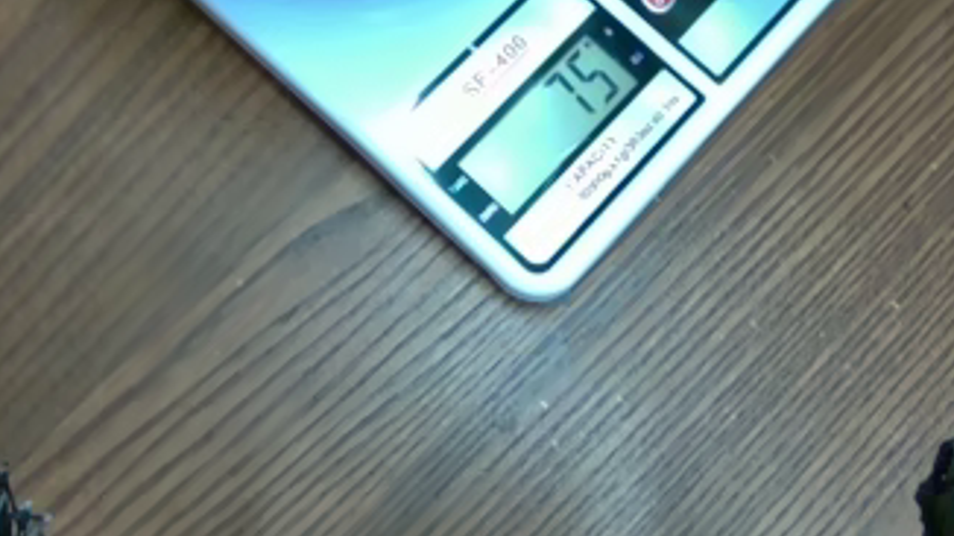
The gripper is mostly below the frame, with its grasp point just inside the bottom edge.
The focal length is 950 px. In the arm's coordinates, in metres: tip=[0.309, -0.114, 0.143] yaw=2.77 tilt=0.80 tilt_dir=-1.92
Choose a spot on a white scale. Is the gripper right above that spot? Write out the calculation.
White scale: at (525, 33)
Going straight down, the gripper lands at: (490, 518)
Offset right in the image: about 0.008 m
Offset up in the image: about 0.125 m
Image right, in the arm's axes = (cos(yaw), sin(yaw)) = (cos(2.77), sin(2.77)) = (-0.932, 0.363)
Image up, in the arm's axes = (-sin(yaw), cos(yaw)) = (-0.363, -0.932)
Move = offset right * image right + offset up * image up = 0.008 * (-0.932, 0.363) + 0.125 * (-0.363, -0.932) = (-0.053, -0.114) m
Goal = tip + move = (0.309, -0.114) + (-0.053, -0.114) = (0.256, -0.228) m
Length of the move = sqrt((-0.053)^2 + (-0.114)^2) = 0.126 m
Lined up (within 0.02 m)? 0.126 >= 0.02, so no
